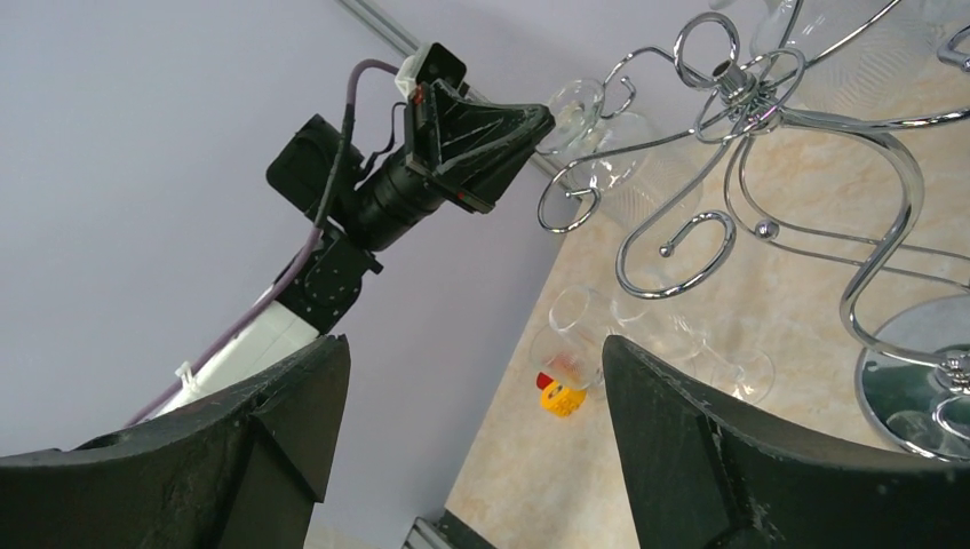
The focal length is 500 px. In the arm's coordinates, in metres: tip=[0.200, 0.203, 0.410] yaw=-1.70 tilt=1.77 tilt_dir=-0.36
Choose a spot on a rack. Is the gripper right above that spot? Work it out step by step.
Rack: at (900, 371)
Going straight down, the gripper lands: below the picture
Offset right in the picture: about 0.092 m
Offset up in the picture: about 0.180 m
Picture right, in the arm's axes = (cos(yaw), sin(yaw)) = (cos(-1.70), sin(-1.70)) = (-0.129, -0.992)
Picture up, in the arm's axes = (-sin(yaw), cos(yaw)) = (0.992, -0.129)
Move = offset right * picture right + offset up * picture up = 0.092 * (-0.129, -0.992) + 0.180 * (0.992, -0.129) = (0.167, -0.114) m
New position = tip + move = (0.200, 0.203) + (0.167, -0.114) = (0.367, 0.089) m
Distance to move = sqrt(0.167^2 + (-0.114)^2) = 0.202 m
Lined up (within 0.02 m)? 0.202 >= 0.02, so no
